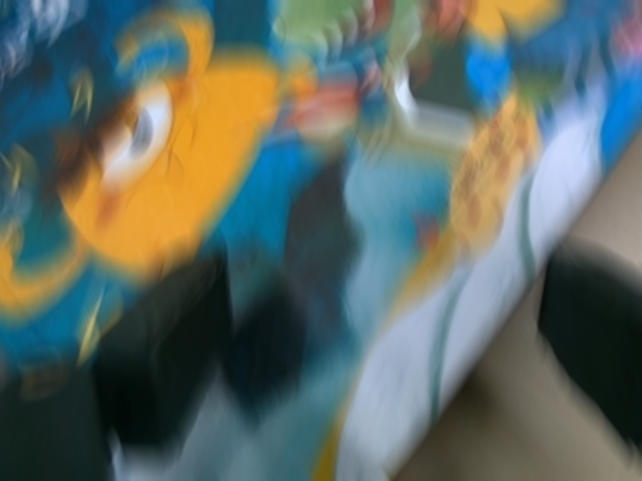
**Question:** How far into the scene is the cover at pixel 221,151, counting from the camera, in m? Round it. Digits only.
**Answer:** 0.12

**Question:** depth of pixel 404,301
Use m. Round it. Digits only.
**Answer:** 0.08

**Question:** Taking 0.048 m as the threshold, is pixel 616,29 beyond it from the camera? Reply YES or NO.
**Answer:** YES

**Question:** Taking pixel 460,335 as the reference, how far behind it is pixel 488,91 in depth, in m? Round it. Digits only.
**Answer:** 0.03

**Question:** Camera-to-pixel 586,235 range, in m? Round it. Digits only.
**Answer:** 0.13

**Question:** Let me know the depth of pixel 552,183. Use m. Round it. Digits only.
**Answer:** 0.09

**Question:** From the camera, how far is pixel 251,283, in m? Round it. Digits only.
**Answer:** 0.10

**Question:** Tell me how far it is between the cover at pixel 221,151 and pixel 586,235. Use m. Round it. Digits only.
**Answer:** 0.11

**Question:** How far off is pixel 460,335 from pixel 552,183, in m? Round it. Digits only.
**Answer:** 0.04

